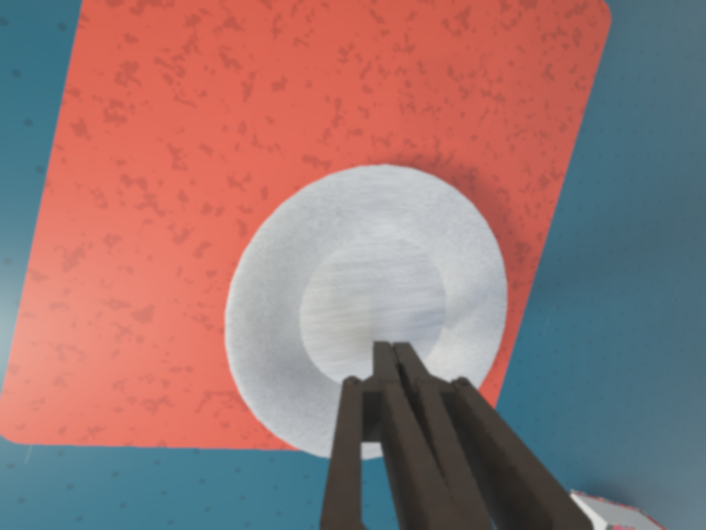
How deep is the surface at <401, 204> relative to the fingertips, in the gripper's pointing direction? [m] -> around 0.011 m
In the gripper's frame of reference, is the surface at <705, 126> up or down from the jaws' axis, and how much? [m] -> up: 0.160 m
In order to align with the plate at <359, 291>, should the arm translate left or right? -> left
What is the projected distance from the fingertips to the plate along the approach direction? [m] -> around 0.012 m
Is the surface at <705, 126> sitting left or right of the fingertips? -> right
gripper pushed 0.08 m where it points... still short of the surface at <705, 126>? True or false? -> true
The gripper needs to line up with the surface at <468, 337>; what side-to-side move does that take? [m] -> right: 0.054 m
